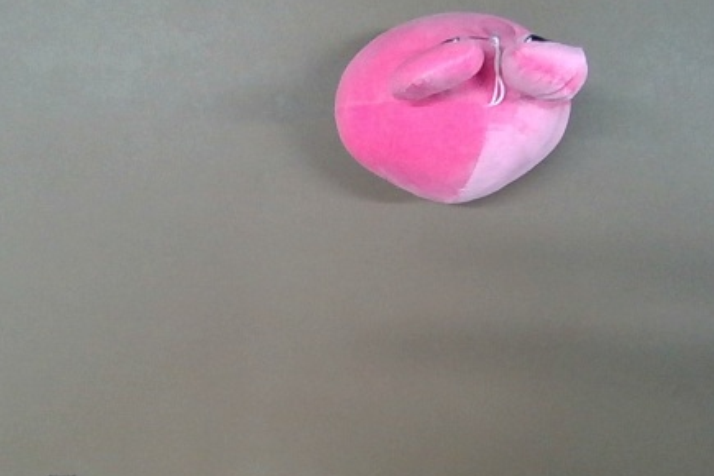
Operator: How far into the scene is the pink toy, counting from the camera (cm)? No need to be exact. Answer in a sentence.
Robot: From the lens, the pink toy is about 44 cm away.
Operator: In the real world, how wide is the pink toy (cm)? No need to be exact. Answer in a sentence.
Robot: The real-world width of the pink toy is close to 17 cm.
